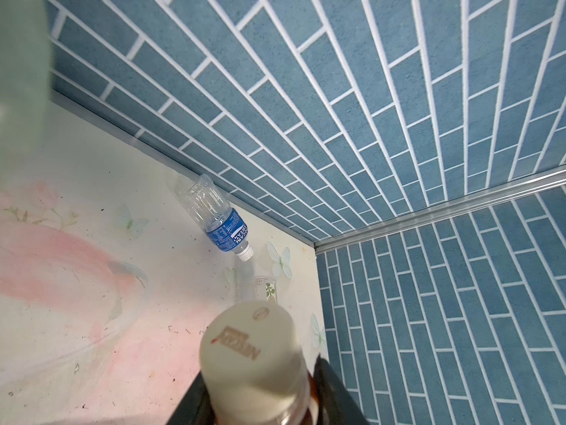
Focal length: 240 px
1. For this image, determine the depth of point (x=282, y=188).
About 0.559 meters from the camera.
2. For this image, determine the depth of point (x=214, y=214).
About 0.389 meters from the camera.
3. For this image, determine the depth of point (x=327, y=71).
About 0.332 meters from the camera.
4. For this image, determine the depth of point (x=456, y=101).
About 0.398 meters from the camera.
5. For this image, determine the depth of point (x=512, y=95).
About 0.402 meters from the camera.
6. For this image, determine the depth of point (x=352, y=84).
About 0.352 meters from the camera.
